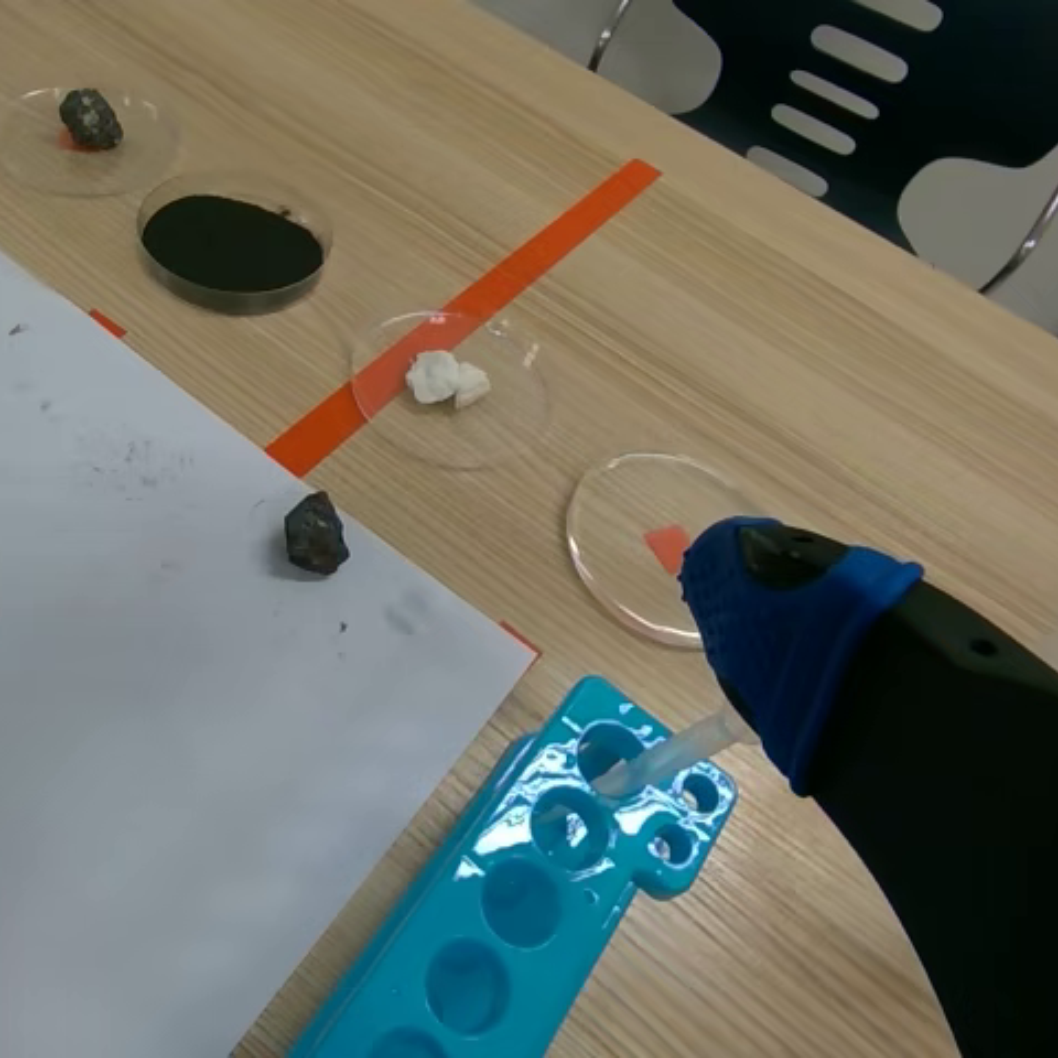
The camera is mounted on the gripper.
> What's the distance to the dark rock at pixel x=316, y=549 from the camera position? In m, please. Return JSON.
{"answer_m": 0.309}
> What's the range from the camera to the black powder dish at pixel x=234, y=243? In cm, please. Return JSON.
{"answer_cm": 40.1}
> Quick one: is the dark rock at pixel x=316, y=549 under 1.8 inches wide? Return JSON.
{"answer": true}
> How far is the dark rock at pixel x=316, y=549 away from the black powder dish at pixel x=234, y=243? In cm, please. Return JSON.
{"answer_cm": 17.4}
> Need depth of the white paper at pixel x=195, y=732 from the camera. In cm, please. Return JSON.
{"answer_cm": 27.8}
